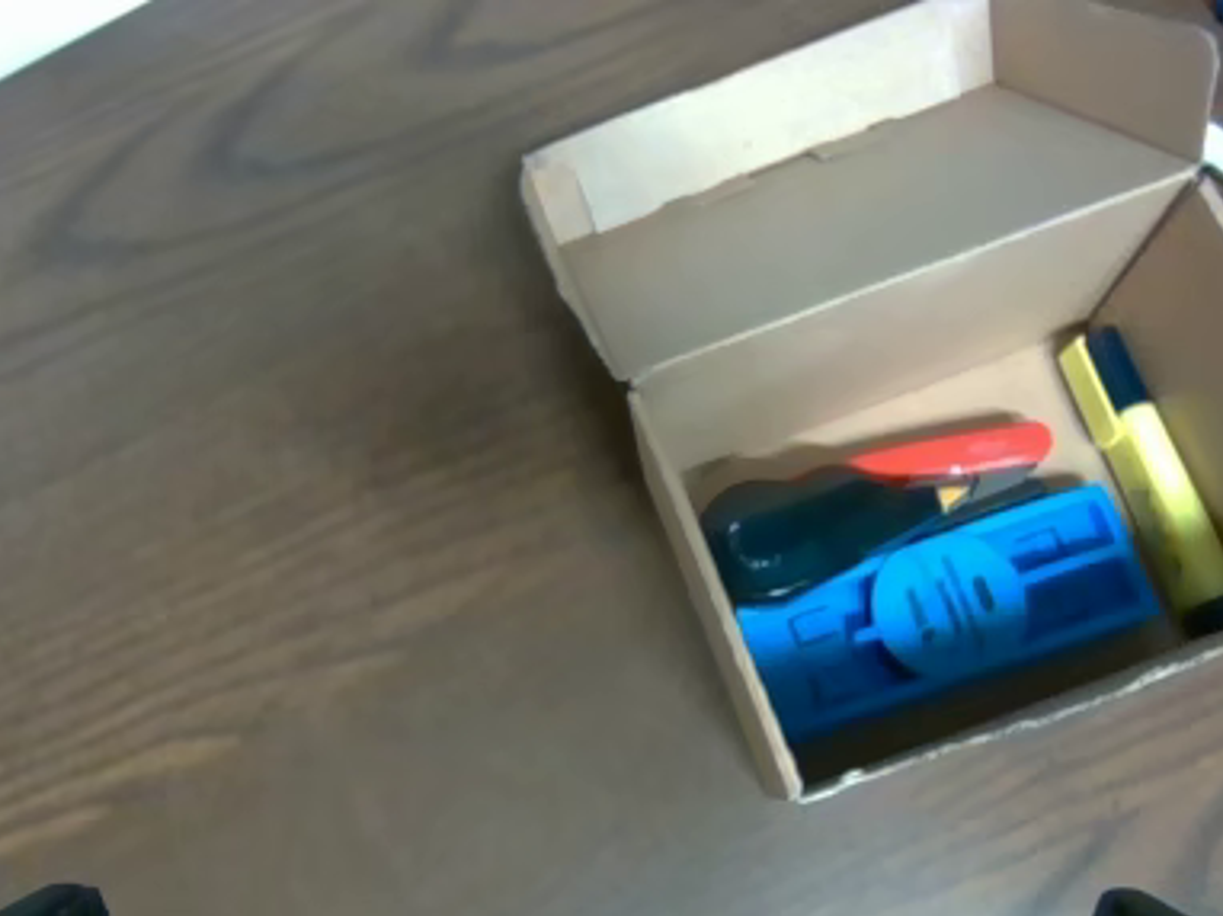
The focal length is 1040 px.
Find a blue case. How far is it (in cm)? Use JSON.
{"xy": [949, 610], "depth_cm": 36.8}
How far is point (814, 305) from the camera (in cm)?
32.0
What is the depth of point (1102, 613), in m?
0.369
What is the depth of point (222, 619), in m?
0.427
